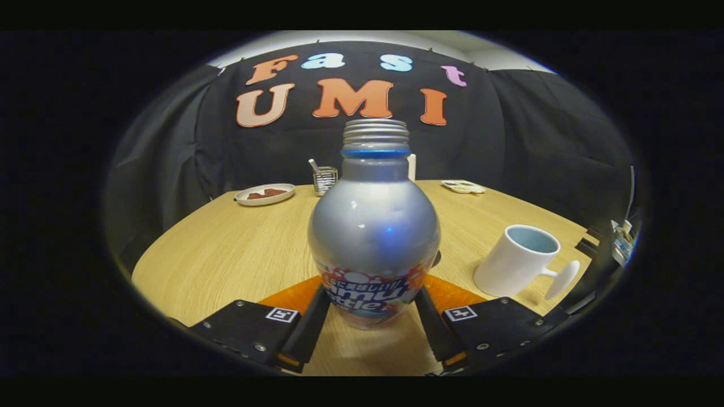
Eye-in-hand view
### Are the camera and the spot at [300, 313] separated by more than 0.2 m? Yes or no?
No.

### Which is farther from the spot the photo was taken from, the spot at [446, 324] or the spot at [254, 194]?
My answer is the spot at [254, 194].

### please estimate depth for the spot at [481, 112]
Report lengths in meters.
Depth: 0.600 m.

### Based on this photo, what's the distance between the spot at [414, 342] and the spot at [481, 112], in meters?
About 0.937 m, straight-line.

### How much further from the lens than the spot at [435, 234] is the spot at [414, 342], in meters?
About 0.025 m further away.

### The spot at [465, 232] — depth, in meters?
The depth is 0.291 m.

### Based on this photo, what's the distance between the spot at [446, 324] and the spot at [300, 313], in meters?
Around 0.074 m.

